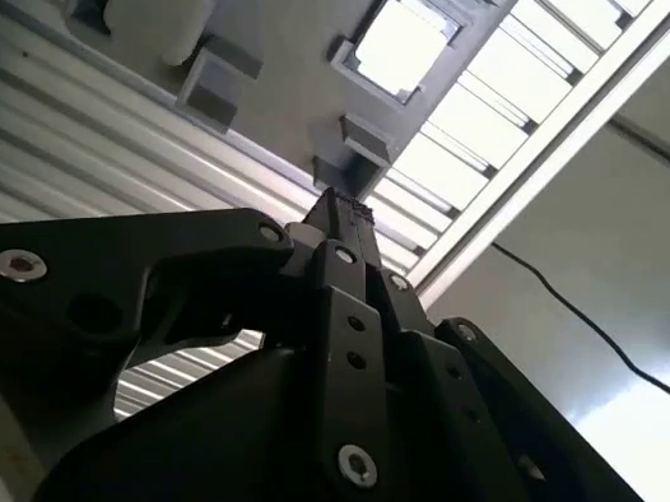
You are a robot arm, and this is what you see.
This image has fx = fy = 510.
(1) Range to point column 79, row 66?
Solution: 307 mm.
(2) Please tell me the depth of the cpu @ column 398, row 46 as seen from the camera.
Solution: 287 mm.
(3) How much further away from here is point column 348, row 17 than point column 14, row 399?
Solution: 226 mm.
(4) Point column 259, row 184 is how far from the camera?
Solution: 356 mm.
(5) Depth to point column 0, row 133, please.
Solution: 327 mm.
